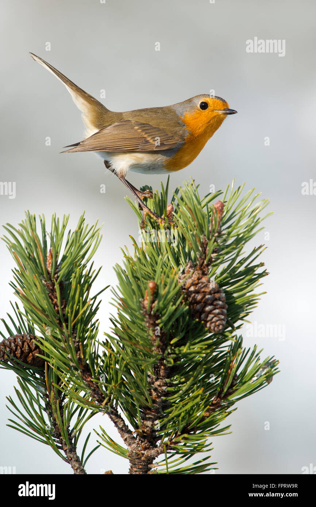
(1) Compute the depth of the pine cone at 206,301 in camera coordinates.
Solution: ~32.3 cm
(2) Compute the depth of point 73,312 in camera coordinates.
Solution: ~33.7 cm
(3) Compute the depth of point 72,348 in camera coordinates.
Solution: ~33.5 cm
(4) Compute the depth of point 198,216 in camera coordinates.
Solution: ~33.6 cm
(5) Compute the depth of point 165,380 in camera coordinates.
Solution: ~33.8 cm
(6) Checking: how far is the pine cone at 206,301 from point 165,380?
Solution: ~5.8 cm
